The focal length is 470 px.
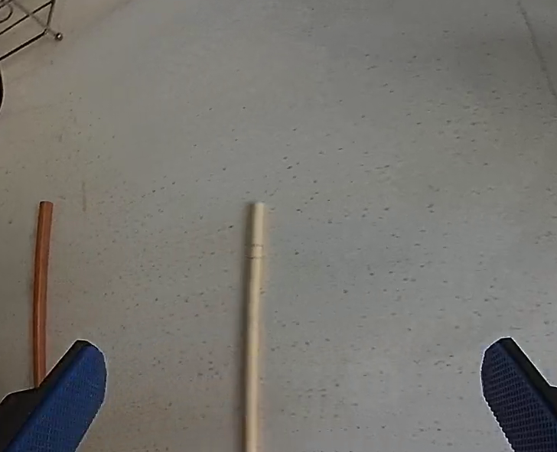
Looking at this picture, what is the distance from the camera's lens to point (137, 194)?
248 millimetres

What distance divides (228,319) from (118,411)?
0.271 feet

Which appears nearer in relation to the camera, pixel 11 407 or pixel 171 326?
pixel 11 407

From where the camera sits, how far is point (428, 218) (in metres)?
0.194

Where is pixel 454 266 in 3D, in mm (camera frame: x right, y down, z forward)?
(73, 17, 186)

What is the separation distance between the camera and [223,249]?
22.3cm

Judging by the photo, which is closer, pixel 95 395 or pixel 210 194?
pixel 95 395

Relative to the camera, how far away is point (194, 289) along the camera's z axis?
0.734 feet

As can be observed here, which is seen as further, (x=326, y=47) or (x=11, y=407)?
(x=326, y=47)

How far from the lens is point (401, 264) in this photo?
19.4 cm

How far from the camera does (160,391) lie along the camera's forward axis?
8.58 inches

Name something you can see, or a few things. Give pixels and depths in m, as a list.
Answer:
- slim cream chopstick (252, 390): 0.201 m

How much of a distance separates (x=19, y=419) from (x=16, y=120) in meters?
0.294

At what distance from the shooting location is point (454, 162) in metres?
0.195

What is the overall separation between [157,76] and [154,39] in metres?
0.030

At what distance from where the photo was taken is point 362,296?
19.6 centimetres

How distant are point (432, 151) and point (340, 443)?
0.134 meters

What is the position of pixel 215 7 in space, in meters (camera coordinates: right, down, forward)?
(-0.039, -0.132, 0.261)
